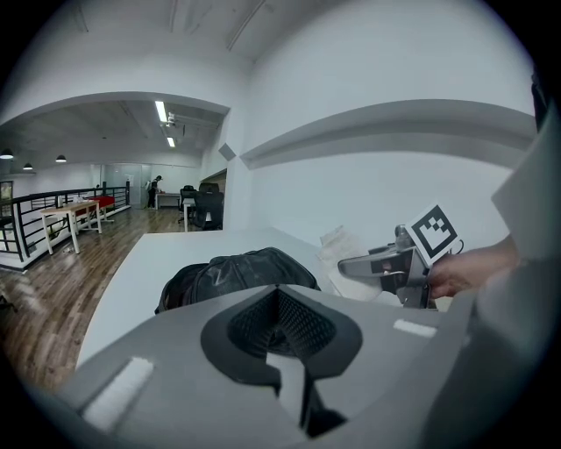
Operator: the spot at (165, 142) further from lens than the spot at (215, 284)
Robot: yep
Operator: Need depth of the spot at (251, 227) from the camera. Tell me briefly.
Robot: I'd estimate 158.5 cm.
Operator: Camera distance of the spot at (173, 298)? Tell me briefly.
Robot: I'd estimate 24.1 cm.
